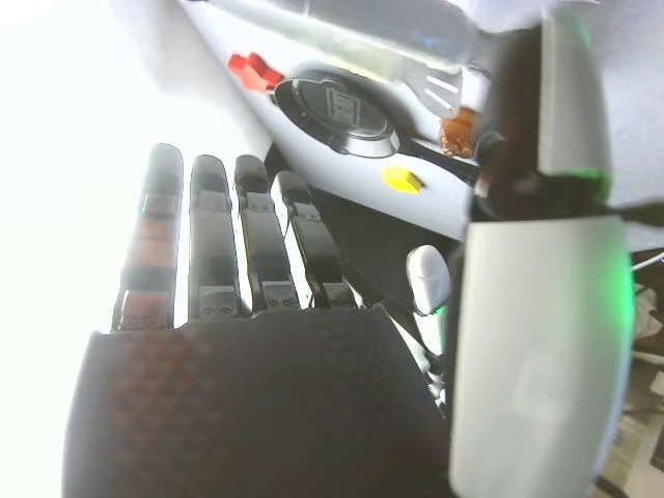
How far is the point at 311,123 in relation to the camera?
1.424ft

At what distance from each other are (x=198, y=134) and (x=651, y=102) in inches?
19.73

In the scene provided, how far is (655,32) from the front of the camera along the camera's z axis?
0.169 metres

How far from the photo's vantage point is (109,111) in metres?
0.365

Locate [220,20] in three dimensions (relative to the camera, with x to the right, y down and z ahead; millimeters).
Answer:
(-122, -266, 343)

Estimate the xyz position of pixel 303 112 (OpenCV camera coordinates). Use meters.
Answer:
(-0.039, -0.200, 0.425)

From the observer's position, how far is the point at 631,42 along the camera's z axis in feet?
0.589

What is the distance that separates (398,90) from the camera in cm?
31.2

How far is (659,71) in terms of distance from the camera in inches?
7.45

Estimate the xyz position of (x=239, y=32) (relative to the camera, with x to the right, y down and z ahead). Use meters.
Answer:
(-0.103, -0.256, 0.350)

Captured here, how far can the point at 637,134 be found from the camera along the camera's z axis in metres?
0.244

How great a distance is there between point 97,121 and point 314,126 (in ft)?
0.837

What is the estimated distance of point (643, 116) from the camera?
0.226m

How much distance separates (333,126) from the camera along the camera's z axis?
423 millimetres
